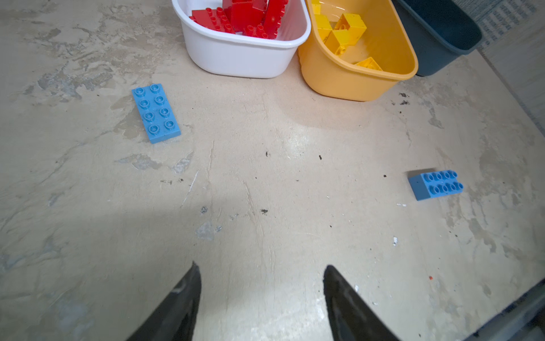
**Question:** Once the picture is rotated 180 degrees, which would have the larger top-origin y pixel value, the thicker blue brick at (436, 184) or the flat blue lego at (155, 113)?
**Answer:** The flat blue lego

**Question:** In this frame rotated by 180 degrees, is the flat blue lego at (155, 113) to the right or left of the thicker blue brick at (436, 184)?
**Answer:** Right

**Question:** Would it be wrong to deny that the flat blue lego at (155, 113) is to the right of the thicker blue brick at (436, 184), from the camera's perspective?
**Answer:** No

